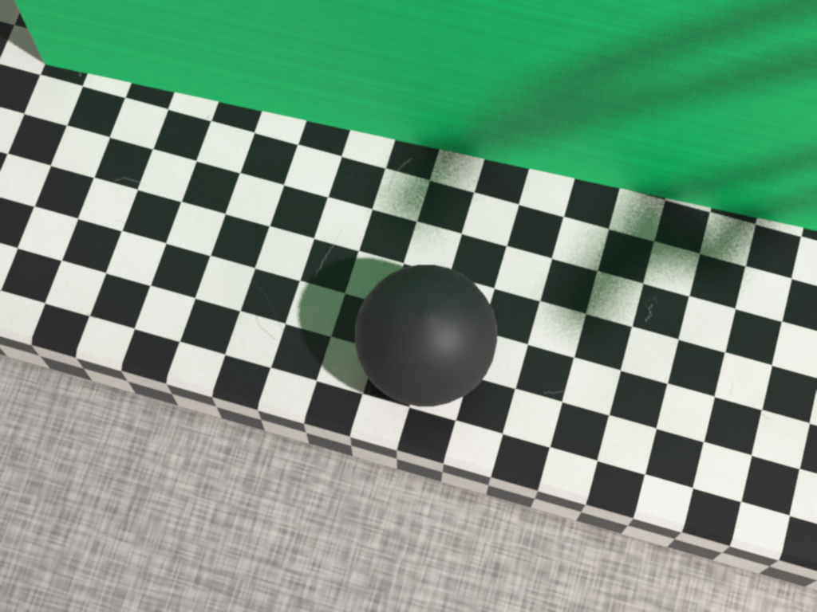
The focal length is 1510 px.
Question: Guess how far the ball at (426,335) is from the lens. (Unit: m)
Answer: 0.409 m.

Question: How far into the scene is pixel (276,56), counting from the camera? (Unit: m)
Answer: 0.436 m.

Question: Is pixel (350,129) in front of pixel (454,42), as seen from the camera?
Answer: No.

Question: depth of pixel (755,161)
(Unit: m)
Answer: 0.428 m.

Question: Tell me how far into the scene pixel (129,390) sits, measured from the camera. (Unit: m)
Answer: 0.472 m.

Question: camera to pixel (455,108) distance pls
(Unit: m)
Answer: 0.441 m.

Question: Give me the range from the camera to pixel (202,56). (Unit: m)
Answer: 0.447 m.

